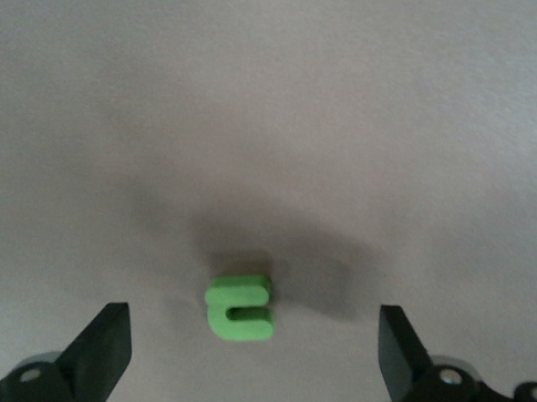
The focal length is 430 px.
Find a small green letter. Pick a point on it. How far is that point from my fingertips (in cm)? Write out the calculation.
Where the fingertips would meet: at (254, 329), depth ≈ 16.4 cm
Small green letter: at (239, 318), depth ≈ 16.4 cm
Forward = object depth - fingertip depth = 16.4 - 16.4 = 0.0 cm
Right of the fingertips ≈ -0.6 cm
Down from the fingertips ≈ -0.4 cm
Total distance = √(forward² + right² + down²) = √(0.0² + (-0.6)² + (-0.4)²) = 0.7 cm
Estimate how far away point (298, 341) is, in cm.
17.1
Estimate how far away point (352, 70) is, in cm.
14.4
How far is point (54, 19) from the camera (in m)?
0.146
